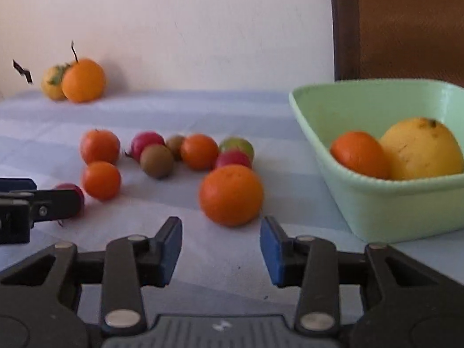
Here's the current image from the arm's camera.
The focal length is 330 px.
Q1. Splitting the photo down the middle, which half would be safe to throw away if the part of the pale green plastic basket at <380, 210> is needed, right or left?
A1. left

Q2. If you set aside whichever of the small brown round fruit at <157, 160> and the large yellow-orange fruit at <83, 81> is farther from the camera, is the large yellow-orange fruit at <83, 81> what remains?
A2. no

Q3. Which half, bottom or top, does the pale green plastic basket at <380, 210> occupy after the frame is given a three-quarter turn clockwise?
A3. top

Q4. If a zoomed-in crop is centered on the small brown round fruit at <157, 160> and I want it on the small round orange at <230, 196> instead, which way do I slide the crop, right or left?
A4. right

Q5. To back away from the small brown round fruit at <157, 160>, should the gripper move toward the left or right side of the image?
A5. right

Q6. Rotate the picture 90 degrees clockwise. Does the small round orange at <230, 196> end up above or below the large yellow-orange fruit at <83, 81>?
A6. below

